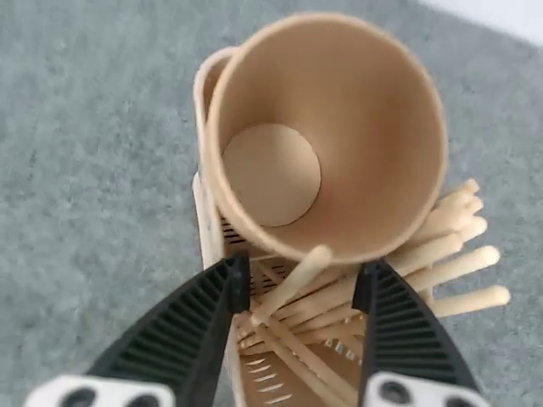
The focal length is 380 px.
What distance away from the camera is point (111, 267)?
25.8 centimetres

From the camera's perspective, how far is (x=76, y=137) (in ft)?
0.883

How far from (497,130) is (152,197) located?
323 millimetres

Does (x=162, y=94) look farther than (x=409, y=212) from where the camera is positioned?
Yes

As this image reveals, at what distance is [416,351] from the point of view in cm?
8.8

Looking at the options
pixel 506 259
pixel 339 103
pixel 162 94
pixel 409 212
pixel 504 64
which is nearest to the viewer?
pixel 409 212

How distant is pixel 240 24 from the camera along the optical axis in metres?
0.322

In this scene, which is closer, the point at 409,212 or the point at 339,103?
the point at 409,212

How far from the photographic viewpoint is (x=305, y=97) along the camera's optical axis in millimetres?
157

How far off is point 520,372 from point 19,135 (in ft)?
1.405

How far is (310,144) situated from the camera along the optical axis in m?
0.186

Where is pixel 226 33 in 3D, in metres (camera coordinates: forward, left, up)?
(0.316, 0.044, 0.141)

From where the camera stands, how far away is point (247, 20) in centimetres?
32.4

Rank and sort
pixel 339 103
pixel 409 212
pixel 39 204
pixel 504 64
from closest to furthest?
pixel 409 212 < pixel 339 103 < pixel 39 204 < pixel 504 64

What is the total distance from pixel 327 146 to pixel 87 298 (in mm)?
187

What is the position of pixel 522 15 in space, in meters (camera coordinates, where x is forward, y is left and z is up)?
(0.382, -0.243, 0.189)

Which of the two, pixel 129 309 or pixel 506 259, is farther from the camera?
pixel 506 259

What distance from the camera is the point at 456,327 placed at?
314 mm

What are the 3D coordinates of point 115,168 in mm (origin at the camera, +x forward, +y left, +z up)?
(271, 116, 25)

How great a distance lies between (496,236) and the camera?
34.4cm

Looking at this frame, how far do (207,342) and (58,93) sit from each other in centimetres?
25.4

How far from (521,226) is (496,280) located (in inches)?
2.35

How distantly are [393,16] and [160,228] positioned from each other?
28.9 centimetres
